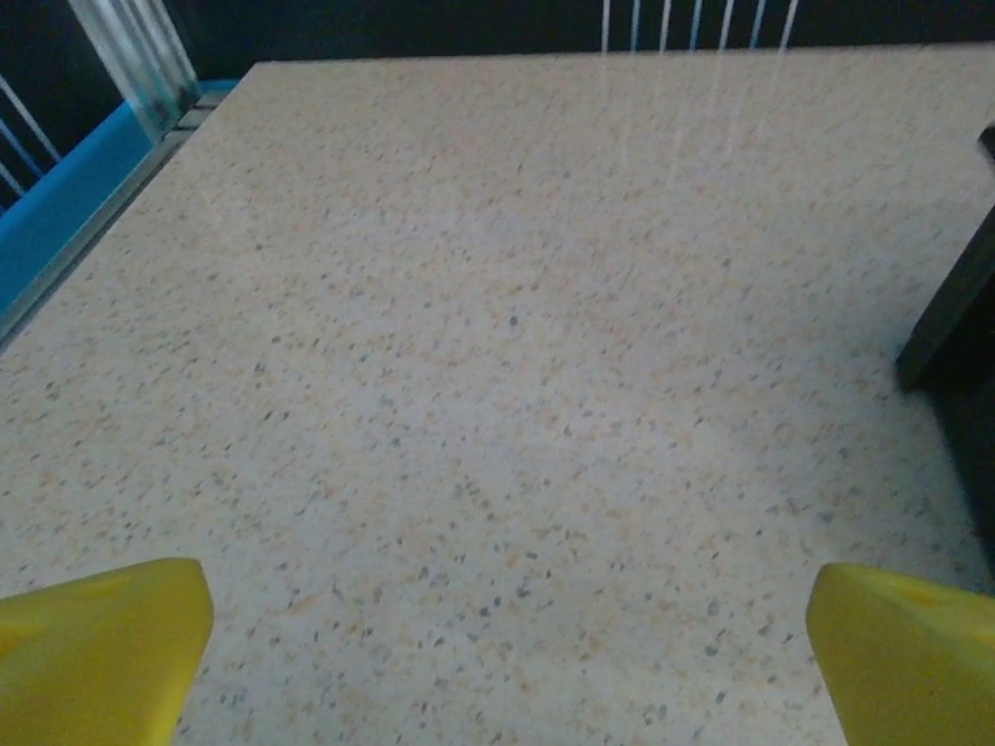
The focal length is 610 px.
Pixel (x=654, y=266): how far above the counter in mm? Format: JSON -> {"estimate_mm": 0}
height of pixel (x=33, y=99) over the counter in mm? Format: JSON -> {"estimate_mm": 26}
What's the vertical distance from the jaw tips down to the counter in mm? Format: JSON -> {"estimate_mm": 83}
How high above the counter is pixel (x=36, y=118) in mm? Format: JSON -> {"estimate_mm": 17}
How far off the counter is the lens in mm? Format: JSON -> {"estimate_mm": 176}
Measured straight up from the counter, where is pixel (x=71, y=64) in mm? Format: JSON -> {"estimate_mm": 29}
